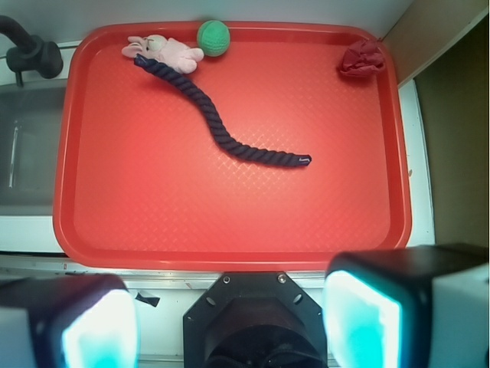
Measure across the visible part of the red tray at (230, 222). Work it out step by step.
Physical span ≈ 41.4 cm
Edges: (60, 146), (403, 146)
Span in the image = 403 − 60 = 343 px
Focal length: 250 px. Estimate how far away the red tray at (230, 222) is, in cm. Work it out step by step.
Depth = focal length × physical span / span in the image = 250 × 41.4 / 343 = 30.2 cm
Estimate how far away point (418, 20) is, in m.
0.265
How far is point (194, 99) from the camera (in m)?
0.298
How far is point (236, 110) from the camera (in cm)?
30.8
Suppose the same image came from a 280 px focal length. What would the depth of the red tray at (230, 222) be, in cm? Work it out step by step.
Depth = focal length × physical span / span in the image = 280 × 41.4 / 343 = 33.8 cm
